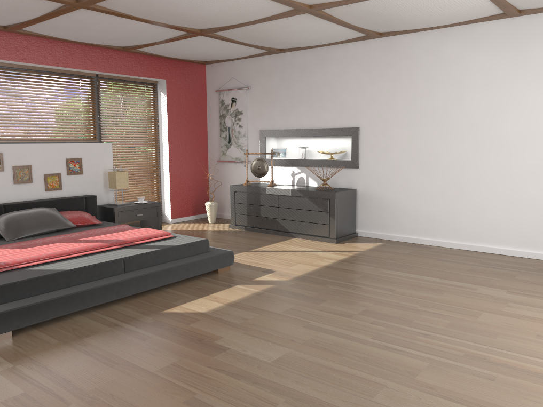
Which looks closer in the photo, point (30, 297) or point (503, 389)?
point (503, 389)

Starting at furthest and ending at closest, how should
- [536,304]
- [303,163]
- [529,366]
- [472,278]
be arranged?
[303,163], [472,278], [536,304], [529,366]

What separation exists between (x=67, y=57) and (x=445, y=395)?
5.44 meters

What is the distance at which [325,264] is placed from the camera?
4.63m

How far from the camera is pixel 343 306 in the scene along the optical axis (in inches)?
136

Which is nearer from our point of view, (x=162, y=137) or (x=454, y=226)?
(x=454, y=226)

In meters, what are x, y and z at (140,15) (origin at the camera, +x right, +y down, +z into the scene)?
(-1.20, -1.73, 4.35)

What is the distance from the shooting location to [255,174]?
655 cm

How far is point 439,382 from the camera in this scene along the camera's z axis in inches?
92.9

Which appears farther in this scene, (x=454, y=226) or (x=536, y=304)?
(x=454, y=226)

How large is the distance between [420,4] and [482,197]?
2.18m

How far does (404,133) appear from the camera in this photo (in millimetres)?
5524

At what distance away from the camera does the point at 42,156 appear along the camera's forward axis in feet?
17.8

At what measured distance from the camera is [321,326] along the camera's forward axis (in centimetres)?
309

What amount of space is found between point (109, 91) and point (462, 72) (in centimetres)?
440

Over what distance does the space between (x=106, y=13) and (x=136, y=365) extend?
3193 millimetres

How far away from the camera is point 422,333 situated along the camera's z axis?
9.73 feet

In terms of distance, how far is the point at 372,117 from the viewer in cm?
576

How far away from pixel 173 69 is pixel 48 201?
8.98 ft

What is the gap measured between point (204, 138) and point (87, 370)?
5.36 m

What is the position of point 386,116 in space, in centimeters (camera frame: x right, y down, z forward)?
(137, -104, 564)

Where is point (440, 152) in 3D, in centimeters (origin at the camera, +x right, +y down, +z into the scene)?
(189, -57, 529)

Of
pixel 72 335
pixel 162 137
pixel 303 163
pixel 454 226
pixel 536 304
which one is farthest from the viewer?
pixel 162 137
